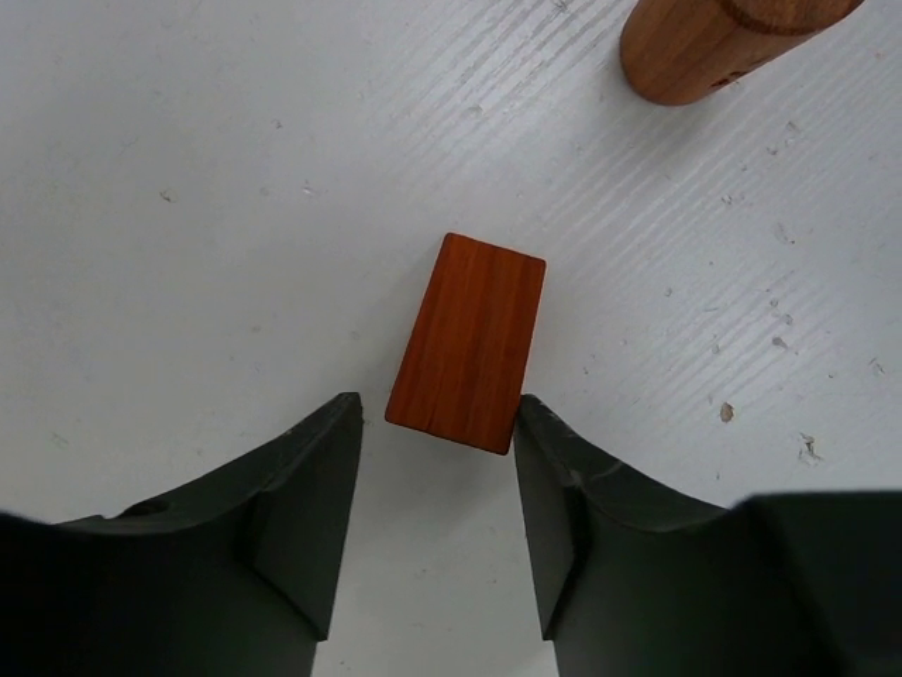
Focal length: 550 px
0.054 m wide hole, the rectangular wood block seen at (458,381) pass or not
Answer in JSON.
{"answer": true}
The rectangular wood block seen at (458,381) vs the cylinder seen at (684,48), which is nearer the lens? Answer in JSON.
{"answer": "cylinder"}
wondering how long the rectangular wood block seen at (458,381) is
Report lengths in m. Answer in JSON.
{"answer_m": 0.05}
